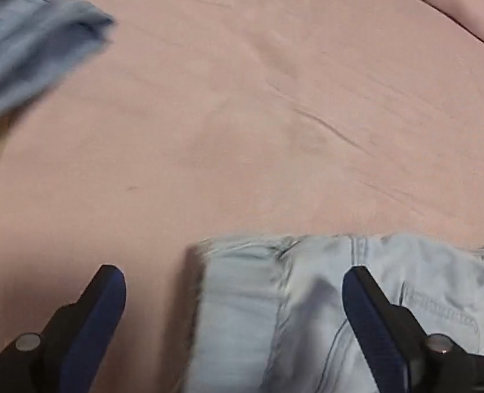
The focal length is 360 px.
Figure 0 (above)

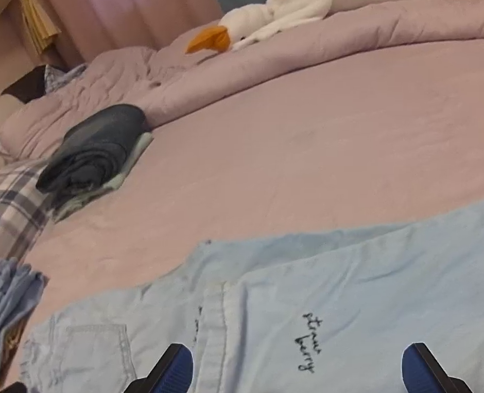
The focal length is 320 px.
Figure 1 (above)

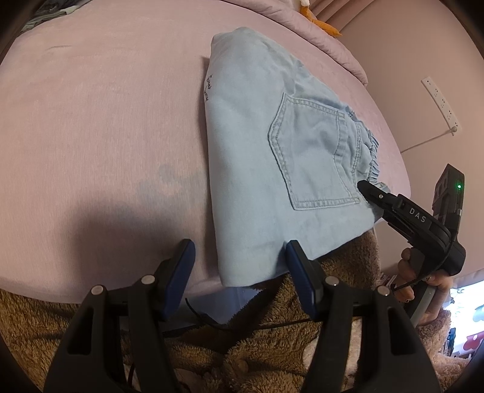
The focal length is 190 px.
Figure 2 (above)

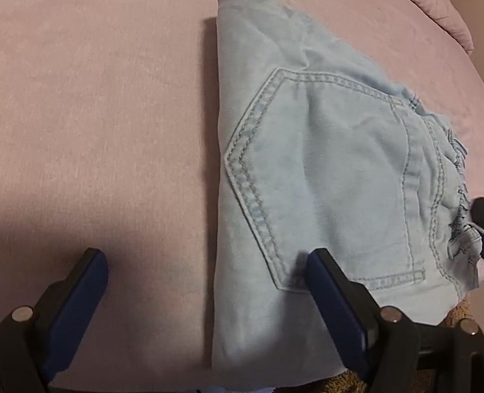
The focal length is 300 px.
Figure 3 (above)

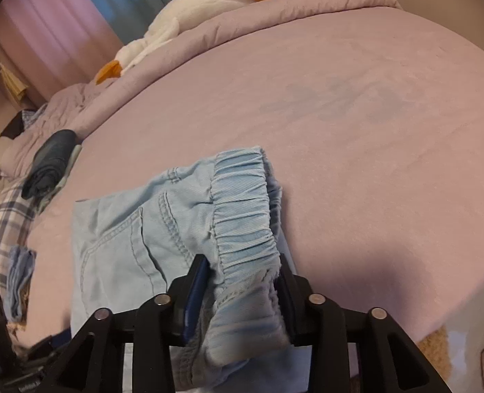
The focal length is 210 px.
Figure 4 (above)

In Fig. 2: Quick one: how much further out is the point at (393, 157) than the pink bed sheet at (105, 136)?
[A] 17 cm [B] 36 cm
[B]
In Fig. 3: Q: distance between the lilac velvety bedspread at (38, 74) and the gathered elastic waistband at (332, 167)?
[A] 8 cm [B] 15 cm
[B]
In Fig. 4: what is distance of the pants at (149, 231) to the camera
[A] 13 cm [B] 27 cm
[A]
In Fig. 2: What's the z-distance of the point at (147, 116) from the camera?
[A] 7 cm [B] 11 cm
[B]
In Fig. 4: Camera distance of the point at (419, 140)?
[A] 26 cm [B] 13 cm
[B]
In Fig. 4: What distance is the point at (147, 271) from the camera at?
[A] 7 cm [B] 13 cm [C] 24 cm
[B]
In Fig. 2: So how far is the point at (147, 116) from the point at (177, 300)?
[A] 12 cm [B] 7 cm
[A]
